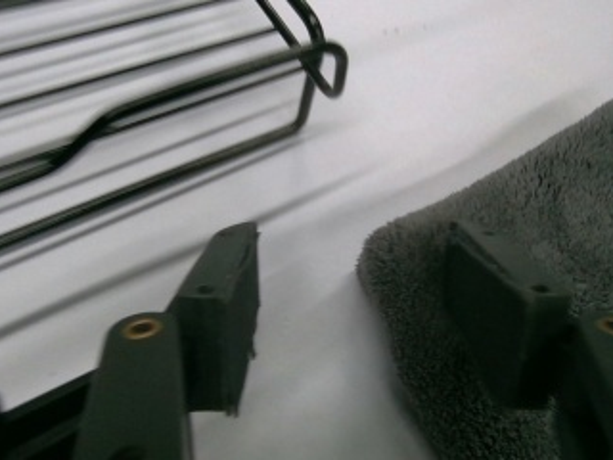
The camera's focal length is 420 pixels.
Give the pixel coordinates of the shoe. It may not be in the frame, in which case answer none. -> none
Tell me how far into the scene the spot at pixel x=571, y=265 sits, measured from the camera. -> Somewhere near 10.4 centimeters.
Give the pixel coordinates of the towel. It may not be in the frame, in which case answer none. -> x=594, y=211
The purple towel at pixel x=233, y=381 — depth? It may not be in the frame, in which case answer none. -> none
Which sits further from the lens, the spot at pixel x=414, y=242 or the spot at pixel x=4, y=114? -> My answer is the spot at pixel x=4, y=114.
